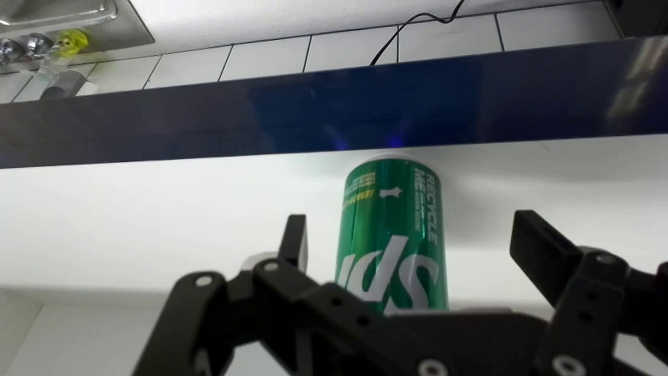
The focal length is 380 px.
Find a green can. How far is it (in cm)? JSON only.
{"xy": [390, 260], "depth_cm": 17.7}
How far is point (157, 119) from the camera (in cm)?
26.9
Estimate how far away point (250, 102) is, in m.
0.259
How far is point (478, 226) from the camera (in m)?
0.266
